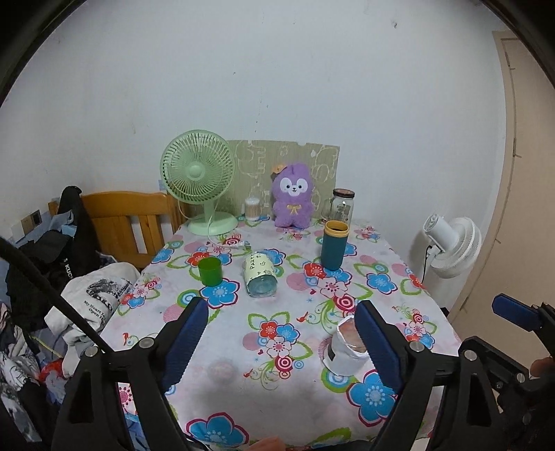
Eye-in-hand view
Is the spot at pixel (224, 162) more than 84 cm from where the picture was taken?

no

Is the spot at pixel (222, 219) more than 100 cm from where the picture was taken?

no

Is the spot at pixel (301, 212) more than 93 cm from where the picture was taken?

no

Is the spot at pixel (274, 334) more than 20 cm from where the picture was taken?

yes

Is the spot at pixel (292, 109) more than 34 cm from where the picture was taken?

yes

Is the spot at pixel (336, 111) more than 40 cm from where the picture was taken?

yes

